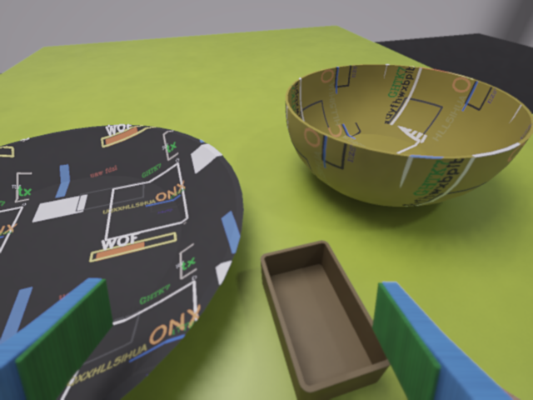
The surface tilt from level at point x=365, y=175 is 81 deg.
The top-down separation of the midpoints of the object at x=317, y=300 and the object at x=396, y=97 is 16 centimeters.
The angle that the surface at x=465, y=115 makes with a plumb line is 18 deg.
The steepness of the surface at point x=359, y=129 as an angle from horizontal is 41 deg.
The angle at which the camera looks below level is 41 deg.
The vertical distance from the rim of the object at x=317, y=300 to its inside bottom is 2 centimeters.
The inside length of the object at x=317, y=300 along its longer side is 7 centimeters.
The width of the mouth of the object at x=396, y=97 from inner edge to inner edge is 17 centimeters.
